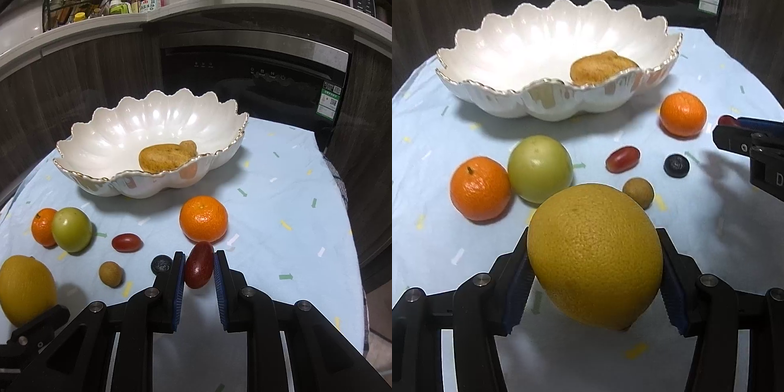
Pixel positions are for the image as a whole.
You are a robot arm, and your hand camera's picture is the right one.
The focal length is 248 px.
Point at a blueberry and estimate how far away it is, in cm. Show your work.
Pixel: (676, 164)
Edges: (663, 165), (690, 165)
Span in pixels = 690 - 663 = 27 px
Real span ≈ 2.2 cm
Distance = focal length * real span / span in pixels = 248 * 2.2 / 27 = 20.2 cm
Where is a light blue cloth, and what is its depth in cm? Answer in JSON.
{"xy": [409, 247], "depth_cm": 14.5}
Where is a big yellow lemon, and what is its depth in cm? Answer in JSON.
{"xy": [594, 260], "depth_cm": 7.5}
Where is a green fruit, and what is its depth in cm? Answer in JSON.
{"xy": [540, 168], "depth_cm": 15.7}
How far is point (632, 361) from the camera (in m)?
0.107
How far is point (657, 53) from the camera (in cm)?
26.8
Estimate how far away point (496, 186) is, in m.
0.158
